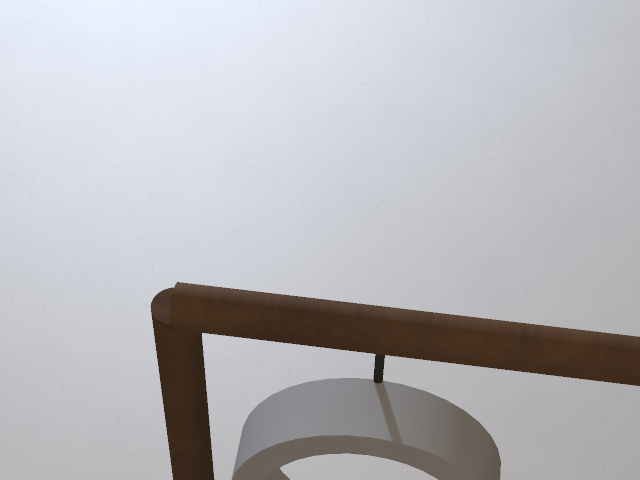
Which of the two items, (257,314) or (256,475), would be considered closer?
(257,314)

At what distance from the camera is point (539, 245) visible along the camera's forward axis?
1079mm

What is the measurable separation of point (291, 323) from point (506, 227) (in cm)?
70.2

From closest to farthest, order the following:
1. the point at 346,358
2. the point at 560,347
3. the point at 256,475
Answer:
the point at 560,347
the point at 256,475
the point at 346,358

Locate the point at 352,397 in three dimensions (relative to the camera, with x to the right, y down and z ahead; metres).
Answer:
(0.011, 0.054, 0.434)

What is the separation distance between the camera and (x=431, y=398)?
439mm

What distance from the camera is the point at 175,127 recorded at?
3.845 ft

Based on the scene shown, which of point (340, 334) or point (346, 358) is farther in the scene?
point (346, 358)

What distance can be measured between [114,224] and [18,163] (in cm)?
12.0

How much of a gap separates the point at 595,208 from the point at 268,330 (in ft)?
2.44

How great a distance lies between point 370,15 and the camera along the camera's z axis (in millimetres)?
1291

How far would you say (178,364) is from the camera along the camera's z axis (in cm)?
43.5

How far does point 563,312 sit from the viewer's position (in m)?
1.03

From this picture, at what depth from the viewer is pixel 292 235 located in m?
1.08

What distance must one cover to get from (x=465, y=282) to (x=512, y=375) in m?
0.10

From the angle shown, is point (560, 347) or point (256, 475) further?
point (256, 475)

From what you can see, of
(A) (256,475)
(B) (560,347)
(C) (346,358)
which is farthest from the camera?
(C) (346,358)

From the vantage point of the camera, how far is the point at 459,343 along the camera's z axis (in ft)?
1.34

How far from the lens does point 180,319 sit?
1.367 feet

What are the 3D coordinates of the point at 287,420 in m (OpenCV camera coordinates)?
(-0.011, 0.063, 0.438)

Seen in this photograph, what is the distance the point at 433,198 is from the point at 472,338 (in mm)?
712

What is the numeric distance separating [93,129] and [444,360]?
80.9 centimetres

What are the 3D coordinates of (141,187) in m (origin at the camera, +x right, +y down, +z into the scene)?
(-0.158, -0.047, 1.118)
